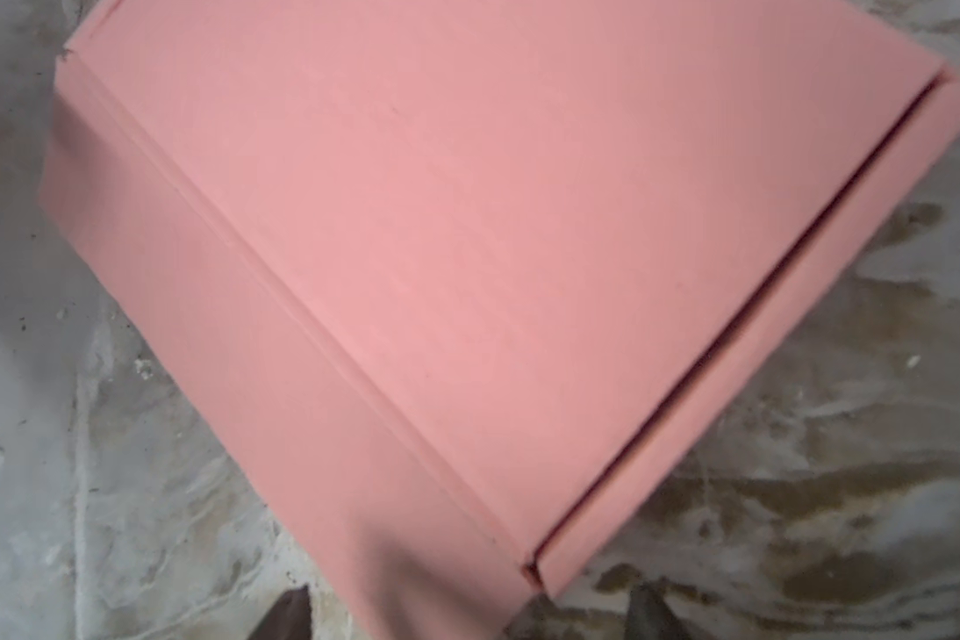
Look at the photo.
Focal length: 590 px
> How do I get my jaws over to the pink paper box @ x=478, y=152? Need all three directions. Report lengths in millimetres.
Shift 4mm to the right, 59mm up and 46mm forward.
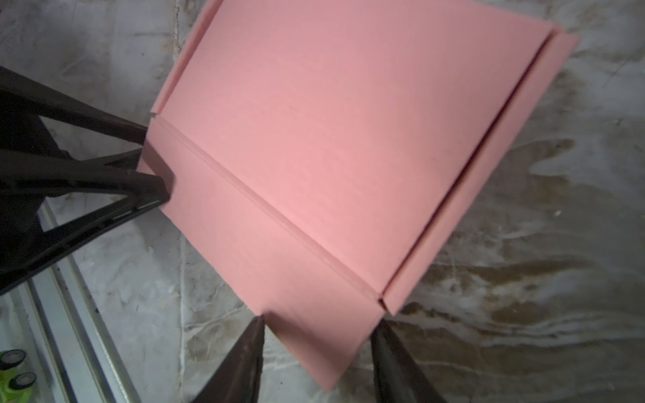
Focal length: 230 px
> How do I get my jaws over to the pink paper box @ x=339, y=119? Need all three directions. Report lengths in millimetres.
Shift 10mm to the right, 74mm up and 30mm forward.
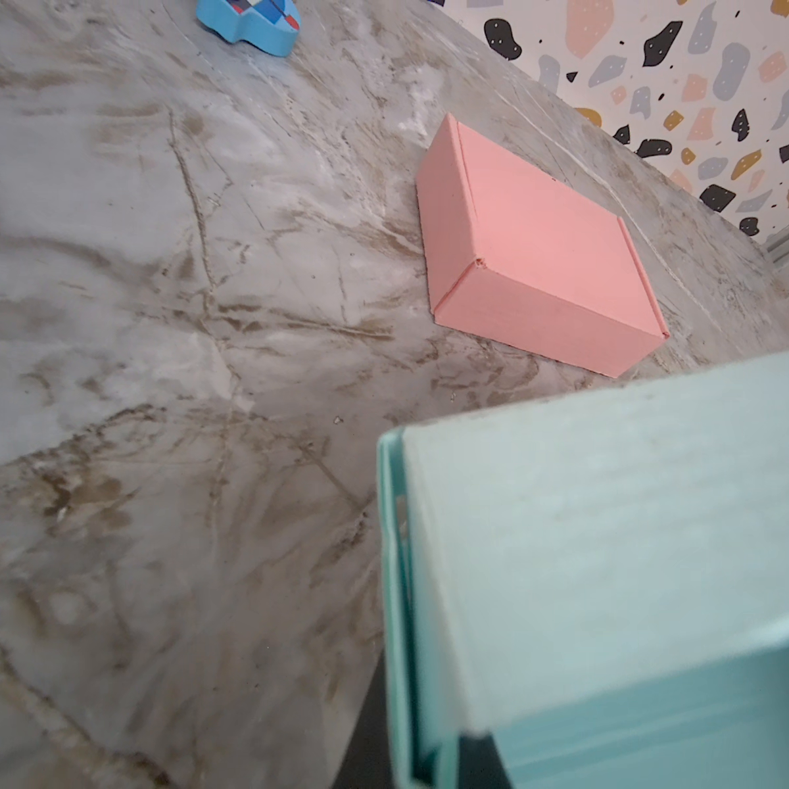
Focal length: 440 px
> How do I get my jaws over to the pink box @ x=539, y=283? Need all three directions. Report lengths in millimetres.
Shift 64mm to the right, 42mm up and 167mm forward.
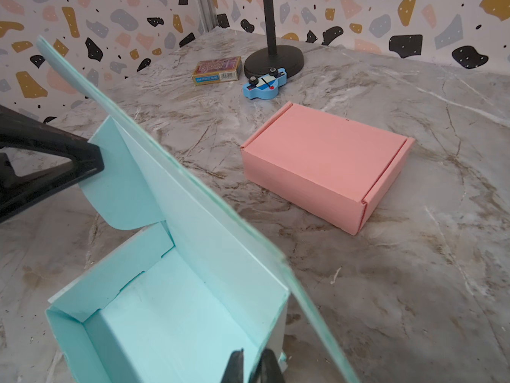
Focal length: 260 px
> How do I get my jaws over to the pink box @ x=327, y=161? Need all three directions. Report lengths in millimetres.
Shift 80mm to the right, 19mm up and 192mm forward.
